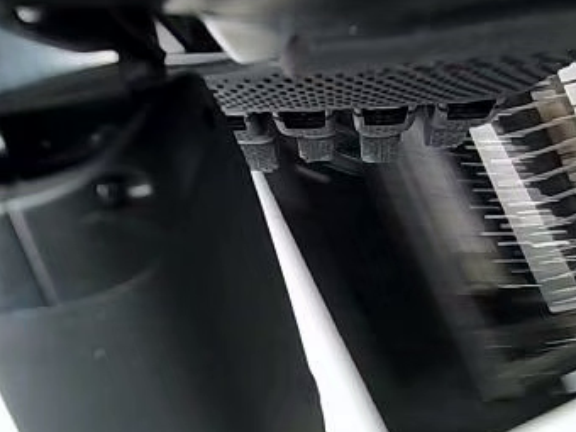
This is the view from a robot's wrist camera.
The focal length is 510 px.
i need the depth for pixel (117, 94)
Answer in m.
Answer: 0.054
i need the depth for pixel (210, 187)
Answer in m.
Answer: 0.058
i need the depth for pixel (80, 405)
Answer in m.
Answer: 0.055
i need the depth for pixel (232, 216)
Answer in m.
Answer: 0.061
i need the depth for pixel (131, 204)
Answer in m.
Answer: 0.050
i need the depth for pixel (471, 97)
Answer in m.
Answer: 0.088
In this picture, how far from the camera is pixel (258, 321) in m?
Answer: 0.064
How far would I have to move to get from pixel (258, 321) to pixel (232, 216) in a straight line in m?
Answer: 0.014
